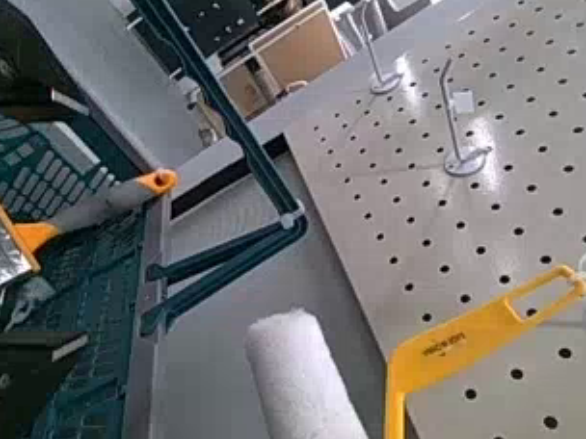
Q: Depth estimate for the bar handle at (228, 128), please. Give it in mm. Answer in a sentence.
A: From where the picture was taken, the bar handle at (228, 128) is about 209 mm away.
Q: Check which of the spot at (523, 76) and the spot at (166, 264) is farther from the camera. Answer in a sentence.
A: From the camera's viewpoint, the farther of the spot at (523, 76) and the spot at (166, 264) is the spot at (523, 76).
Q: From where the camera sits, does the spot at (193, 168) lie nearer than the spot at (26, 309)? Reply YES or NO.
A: NO
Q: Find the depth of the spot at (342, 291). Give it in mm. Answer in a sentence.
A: Along the camera's viewing axis, the spot at (342, 291) is 385 mm out.
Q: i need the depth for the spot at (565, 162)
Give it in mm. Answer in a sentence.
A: The spot at (565, 162) sits 323 mm from the camera.
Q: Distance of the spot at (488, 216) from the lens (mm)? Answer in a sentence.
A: The distance from the camera to the spot at (488, 216) comes out to 325 mm.
